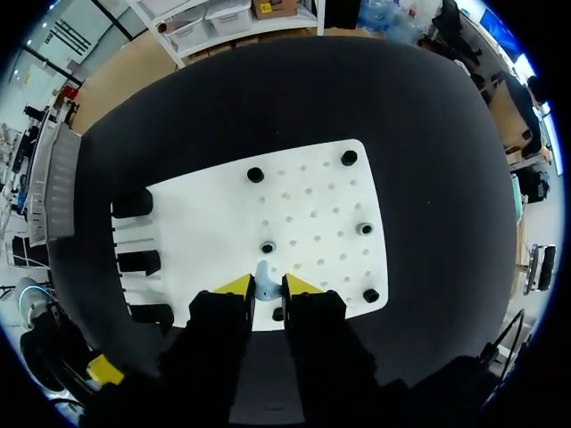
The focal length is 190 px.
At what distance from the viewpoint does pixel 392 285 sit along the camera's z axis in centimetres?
14.1

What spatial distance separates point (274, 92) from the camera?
0.169 metres

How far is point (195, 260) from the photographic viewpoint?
0.158 meters

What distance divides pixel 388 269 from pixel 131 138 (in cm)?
34.0

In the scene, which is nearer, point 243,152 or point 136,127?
point 243,152

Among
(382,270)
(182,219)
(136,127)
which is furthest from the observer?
(136,127)

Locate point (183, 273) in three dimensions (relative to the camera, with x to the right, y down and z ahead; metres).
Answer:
(-0.088, 0.063, 0.159)

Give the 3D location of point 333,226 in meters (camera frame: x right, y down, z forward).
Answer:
(0.047, 0.015, 0.147)

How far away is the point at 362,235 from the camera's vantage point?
0.143 metres

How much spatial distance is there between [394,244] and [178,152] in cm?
23.3

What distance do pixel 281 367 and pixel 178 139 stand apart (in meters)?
0.270

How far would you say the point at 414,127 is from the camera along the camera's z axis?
0.488ft

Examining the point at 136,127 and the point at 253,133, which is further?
the point at 136,127

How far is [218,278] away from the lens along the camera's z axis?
155mm

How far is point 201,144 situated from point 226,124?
3.2 cm

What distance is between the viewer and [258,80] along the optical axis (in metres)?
0.173

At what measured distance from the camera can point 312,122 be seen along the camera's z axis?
161mm

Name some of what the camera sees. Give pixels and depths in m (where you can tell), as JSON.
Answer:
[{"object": "small pale blue earbud", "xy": [264, 279]}, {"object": "small black fitting", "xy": [268, 246], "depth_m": 0.147}]
